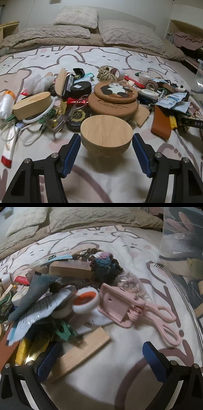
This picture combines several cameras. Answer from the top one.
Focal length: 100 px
Does the round wooden lid at pixel (x=106, y=133) appear closer to the camera than the spot at (x=159, y=179) in this picture? True or false?
Answer:
false
Does the spot at (x=126, y=26) appear closer to the camera than the spot at (x=39, y=37) in this picture? True or false?
Answer:
false
Does the spot at (x=61, y=157) appear closer to the camera than the spot at (x=107, y=147) in this picture? True or false?
Answer:
true
Does the spot at (x=106, y=140) appear closer to the camera than the spot at (x=156, y=158) in this picture? True or false?
Answer:
false
So how far is the spot at (x=126, y=26) from the round wooden lid at pixel (x=106, y=133)? Answer in a sentence.
Answer:
The distance separating the spot at (x=126, y=26) and the round wooden lid at pixel (x=106, y=133) is roughly 1.008 metres.
Tell me the distance between the spot at (x=106, y=140) and the spot at (x=107, y=147). Answer in a sentence.
Answer:
A string stretched from the spot at (x=106, y=140) to the spot at (x=107, y=147) would measure 0.009 metres.
